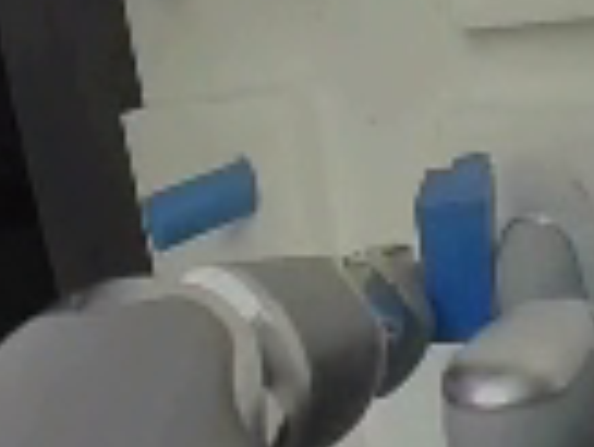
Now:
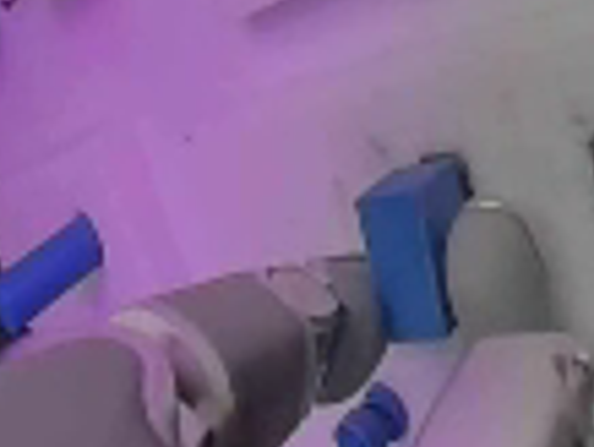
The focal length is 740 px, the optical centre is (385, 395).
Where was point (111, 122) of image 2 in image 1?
[295, 86]
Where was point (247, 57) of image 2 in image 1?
[460, 68]
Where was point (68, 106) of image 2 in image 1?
[251, 57]
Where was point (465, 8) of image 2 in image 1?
out of view
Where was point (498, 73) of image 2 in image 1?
out of view
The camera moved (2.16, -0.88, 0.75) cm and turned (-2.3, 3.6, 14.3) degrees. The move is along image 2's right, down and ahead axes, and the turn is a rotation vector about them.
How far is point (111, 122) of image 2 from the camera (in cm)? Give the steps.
In image 1: (295, 86)
Lens distortion: too large to triangulate
Depth ~ 21.1 cm
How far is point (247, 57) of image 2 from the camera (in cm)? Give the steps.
In image 1: (460, 68)
Lens distortion: too large to triangulate
Depth ~ 16.1 cm
